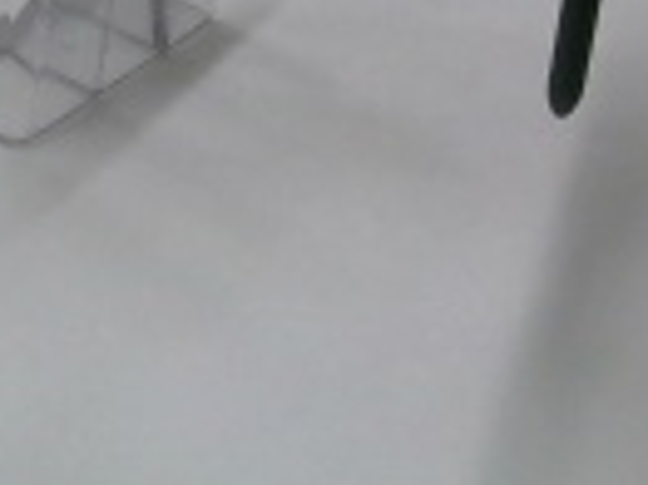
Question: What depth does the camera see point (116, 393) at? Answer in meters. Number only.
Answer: 0.26

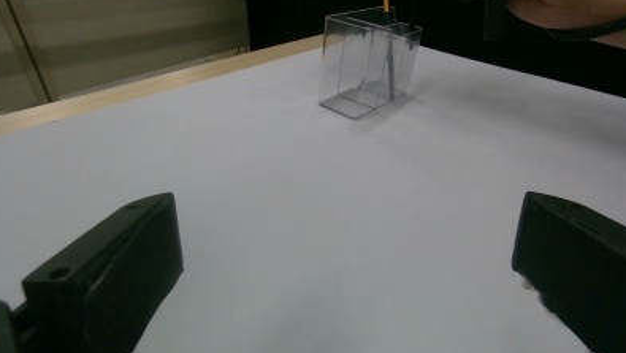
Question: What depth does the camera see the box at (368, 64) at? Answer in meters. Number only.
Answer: 0.36

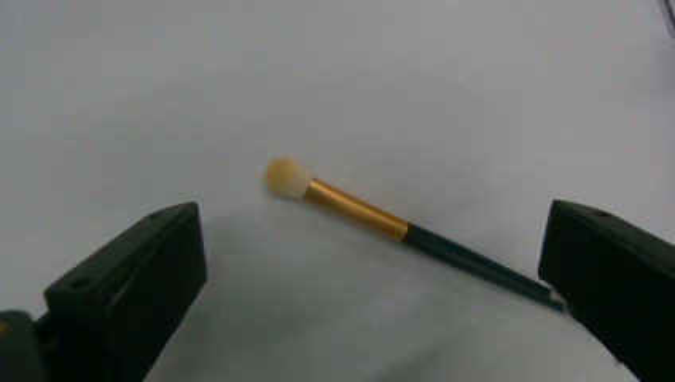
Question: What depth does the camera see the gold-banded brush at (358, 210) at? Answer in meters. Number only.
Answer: 0.12

